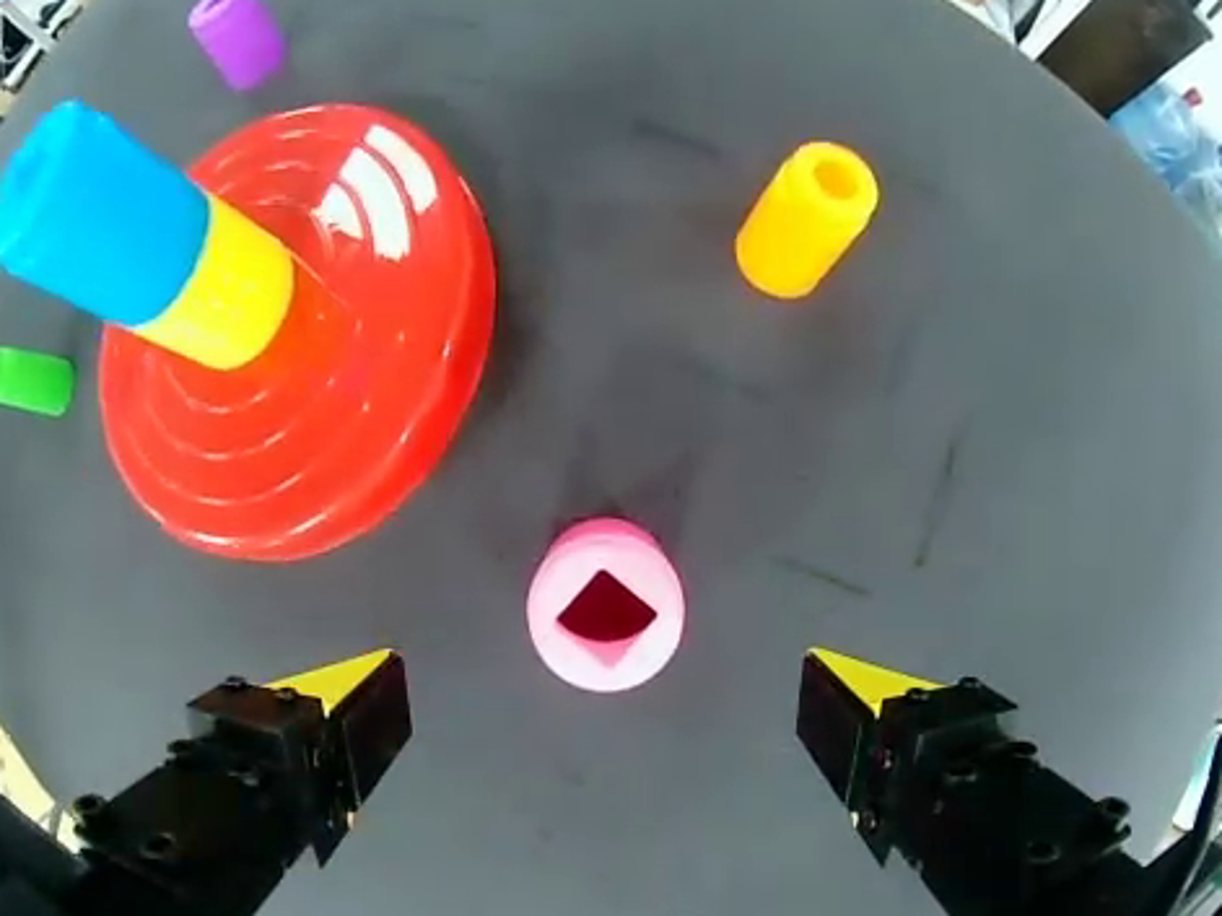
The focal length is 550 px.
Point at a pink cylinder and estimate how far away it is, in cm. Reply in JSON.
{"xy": [605, 600], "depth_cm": 11.3}
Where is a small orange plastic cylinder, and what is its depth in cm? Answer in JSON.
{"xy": [818, 201], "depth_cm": 12.3}
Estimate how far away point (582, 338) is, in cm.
17.1
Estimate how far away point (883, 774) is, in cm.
6.8
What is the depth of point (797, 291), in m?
0.169
